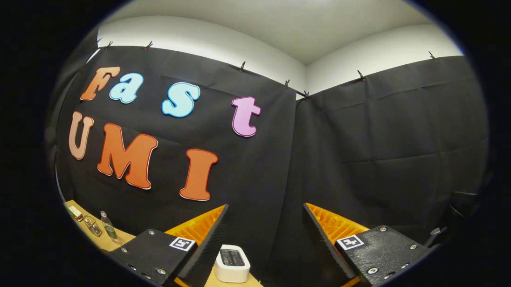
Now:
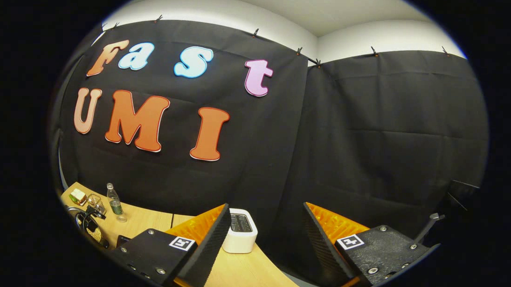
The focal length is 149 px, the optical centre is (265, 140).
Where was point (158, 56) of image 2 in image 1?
[147, 90]
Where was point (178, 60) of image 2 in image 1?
[166, 97]
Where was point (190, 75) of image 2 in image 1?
[177, 114]
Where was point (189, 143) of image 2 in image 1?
[178, 183]
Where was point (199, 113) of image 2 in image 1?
[187, 155]
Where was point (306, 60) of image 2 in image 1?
[294, 94]
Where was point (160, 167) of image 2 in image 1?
[150, 203]
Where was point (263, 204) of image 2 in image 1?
[256, 241]
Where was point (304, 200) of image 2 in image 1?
[300, 236]
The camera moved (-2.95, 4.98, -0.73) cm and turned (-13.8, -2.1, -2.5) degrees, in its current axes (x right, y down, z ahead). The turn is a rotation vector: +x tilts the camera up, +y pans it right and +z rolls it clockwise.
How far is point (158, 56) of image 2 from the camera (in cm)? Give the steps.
In image 1: (147, 90)
Lens distortion: too large to triangulate
Estimated depth ~ 50.8 cm
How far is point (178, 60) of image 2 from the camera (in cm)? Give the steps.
In image 1: (166, 97)
Lens distortion: too large to triangulate
Estimated depth ~ 56.4 cm
